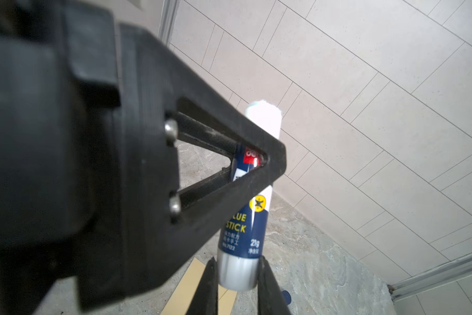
Image vertical correction to aim the gripper at the uncapped glue stick at x=245, y=226: up
